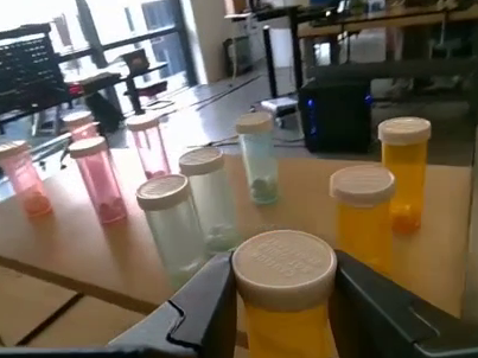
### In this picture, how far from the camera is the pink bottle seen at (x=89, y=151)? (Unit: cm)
27.1 centimetres

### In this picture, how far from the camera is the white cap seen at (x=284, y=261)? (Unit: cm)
9.5 centimetres

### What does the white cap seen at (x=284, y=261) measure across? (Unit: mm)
24 millimetres

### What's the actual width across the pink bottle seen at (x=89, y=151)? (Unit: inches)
0.9 inches

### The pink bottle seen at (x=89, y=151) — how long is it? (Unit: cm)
6.4 centimetres

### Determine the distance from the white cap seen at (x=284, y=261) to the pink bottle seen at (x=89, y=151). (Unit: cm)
21.9 centimetres

